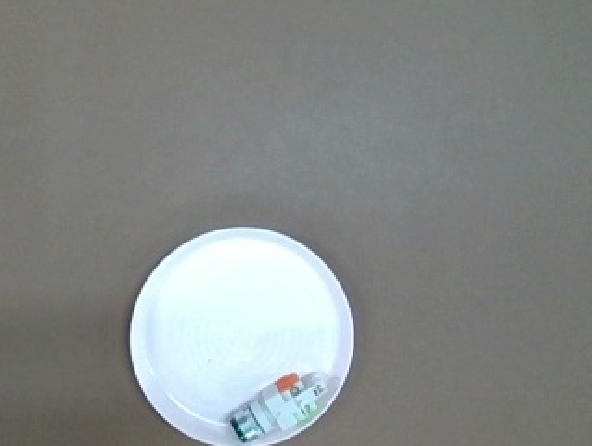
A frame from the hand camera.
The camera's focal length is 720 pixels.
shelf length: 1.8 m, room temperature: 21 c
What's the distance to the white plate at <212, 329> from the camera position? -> 59.2 cm
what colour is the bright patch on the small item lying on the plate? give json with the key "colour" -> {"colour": "orange"}
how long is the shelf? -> the shelf is 1.8 m long.
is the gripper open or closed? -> can't tell, it's not in view
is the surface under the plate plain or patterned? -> plain, brownish grey
